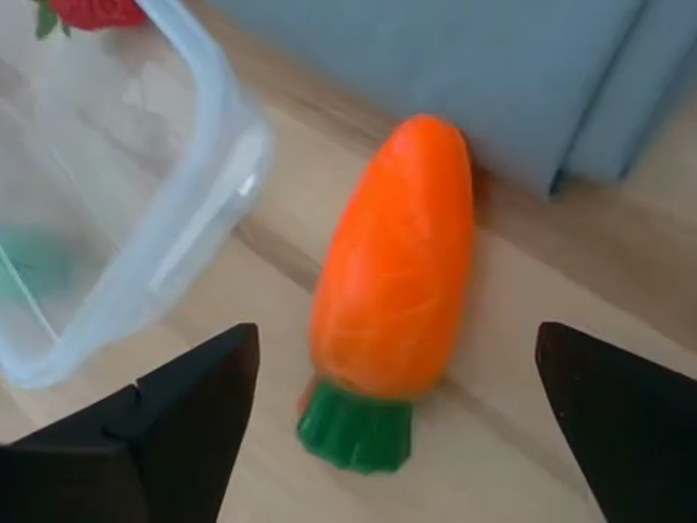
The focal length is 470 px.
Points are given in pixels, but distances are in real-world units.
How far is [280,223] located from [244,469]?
0.292ft

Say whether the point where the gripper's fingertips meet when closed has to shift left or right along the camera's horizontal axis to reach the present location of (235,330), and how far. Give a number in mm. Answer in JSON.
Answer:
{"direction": "left", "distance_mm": 37}

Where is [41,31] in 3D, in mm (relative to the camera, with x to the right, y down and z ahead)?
(-147, -110, 227)

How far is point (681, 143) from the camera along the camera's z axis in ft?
0.355

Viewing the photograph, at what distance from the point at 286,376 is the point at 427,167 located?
0.087 meters

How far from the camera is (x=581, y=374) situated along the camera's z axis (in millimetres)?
88

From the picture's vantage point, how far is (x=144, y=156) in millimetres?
195

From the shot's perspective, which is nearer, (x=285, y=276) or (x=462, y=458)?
(x=462, y=458)

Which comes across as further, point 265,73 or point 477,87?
point 265,73

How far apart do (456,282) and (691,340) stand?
2.19 inches

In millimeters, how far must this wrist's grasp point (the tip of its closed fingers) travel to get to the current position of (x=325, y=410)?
29

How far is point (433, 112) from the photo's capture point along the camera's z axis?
125 mm

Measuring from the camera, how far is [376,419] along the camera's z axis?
0.121 m

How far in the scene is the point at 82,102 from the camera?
213mm

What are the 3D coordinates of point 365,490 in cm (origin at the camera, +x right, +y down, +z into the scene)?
(0.5, 7.1, 14.5)

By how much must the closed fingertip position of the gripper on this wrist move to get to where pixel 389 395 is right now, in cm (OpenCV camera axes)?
(-0.2, 1.3, 0.8)

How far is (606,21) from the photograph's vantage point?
0.102 metres

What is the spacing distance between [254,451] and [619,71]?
0.157 m

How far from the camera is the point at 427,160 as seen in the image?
0.115 m

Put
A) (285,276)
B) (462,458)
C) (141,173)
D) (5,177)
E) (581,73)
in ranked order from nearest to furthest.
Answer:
(581,73), (462,458), (285,276), (141,173), (5,177)

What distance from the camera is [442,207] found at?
114 millimetres

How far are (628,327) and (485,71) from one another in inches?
2.85

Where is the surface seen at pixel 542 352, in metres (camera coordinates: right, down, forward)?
(0.044, 0.021, 0.105)

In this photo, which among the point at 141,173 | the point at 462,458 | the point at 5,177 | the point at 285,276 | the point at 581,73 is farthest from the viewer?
the point at 5,177

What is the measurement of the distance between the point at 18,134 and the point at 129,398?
0.753 feet

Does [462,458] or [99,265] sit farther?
[99,265]

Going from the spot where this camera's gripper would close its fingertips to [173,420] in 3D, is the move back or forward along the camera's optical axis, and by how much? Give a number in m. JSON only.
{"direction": "back", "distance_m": 0.041}
